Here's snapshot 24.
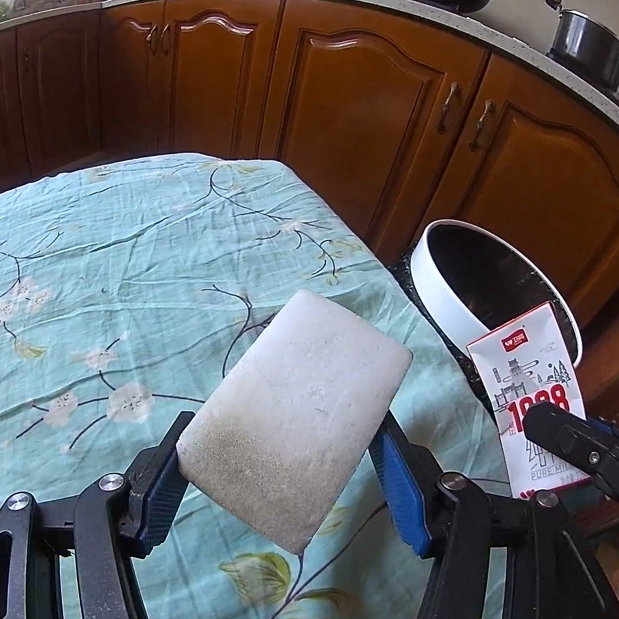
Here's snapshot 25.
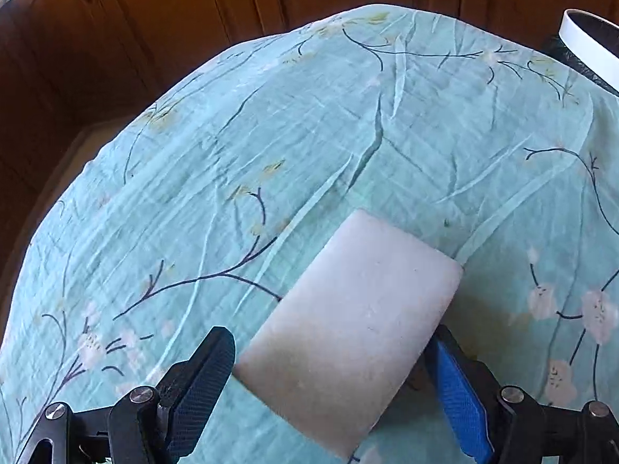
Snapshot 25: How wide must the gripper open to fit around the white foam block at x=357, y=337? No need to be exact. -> 5cm
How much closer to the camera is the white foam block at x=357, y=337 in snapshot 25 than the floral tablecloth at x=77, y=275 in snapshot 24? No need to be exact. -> 13cm
